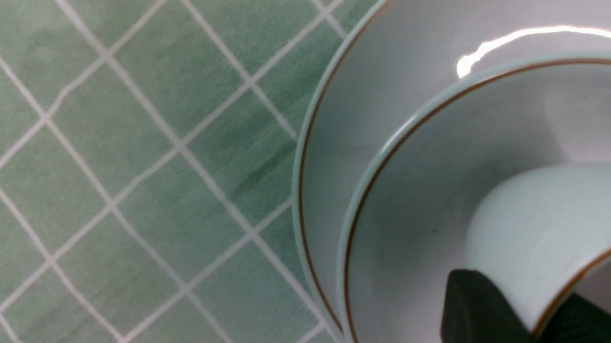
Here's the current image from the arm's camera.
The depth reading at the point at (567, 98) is 16.4 centimetres.
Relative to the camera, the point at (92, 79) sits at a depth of 20.9 centimetres.
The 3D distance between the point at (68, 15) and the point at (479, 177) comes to 17.9 centimetres.
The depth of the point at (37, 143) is 21.6 centimetres.
